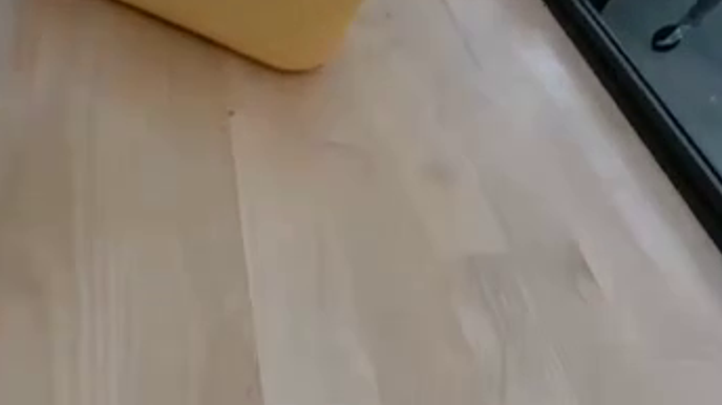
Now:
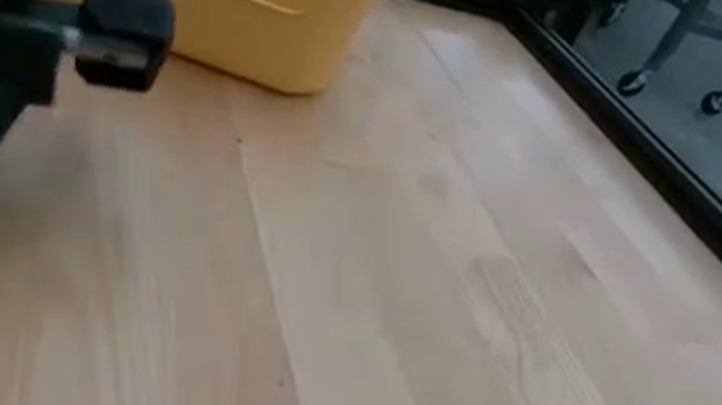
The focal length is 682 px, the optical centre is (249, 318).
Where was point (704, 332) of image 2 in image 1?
[701, 344]
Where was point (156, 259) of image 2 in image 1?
[129, 247]
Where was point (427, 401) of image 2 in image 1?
out of view
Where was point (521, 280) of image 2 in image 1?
[516, 280]
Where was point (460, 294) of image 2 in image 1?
[449, 295]
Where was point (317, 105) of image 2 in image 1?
[315, 82]
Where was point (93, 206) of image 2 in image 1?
[66, 185]
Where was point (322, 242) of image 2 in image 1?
[308, 232]
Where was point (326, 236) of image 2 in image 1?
[313, 225]
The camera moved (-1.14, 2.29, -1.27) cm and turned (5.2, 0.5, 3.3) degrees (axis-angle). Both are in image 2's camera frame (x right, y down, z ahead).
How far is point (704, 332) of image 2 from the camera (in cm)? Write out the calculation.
In image 1: (701, 344)
Lens distortion: small
Corrected for the turn = (701, 344) rotated by (-5.2, -0.5, -3.3) degrees = (698, 380)
Disparity in y = 380 − 332 = 48 px
Pixels from centre = 380 − 318 = 62 px
Depth = (focal length × move down − pixels from centre × move ahead) / disparity = (682 × 2.29 − 62 × (-1.27)) / 48 = (1561.78 − (-78.74)) / 48 = 1640.52 / 48 = 34.2 cm
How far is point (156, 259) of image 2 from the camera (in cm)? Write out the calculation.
In image 1: (129, 247)
Lens distortion: small
Corrected for the turn = (129, 247) rotated by (-5.2, -0.5, -3.3) degrees = (121, 316)
Disparity in y = 316 − 259 = 57 px
Pixels from centre = 316 − 318 = -2 px
Depth = (focal length × move down − pixels from centre × move ahead) / disparity = (682 × 2.29 − (-2) × (-1.27)) / 57 = (1561.78 − 2.54) / 57 = 1559.24 / 57 = 27.4 cm
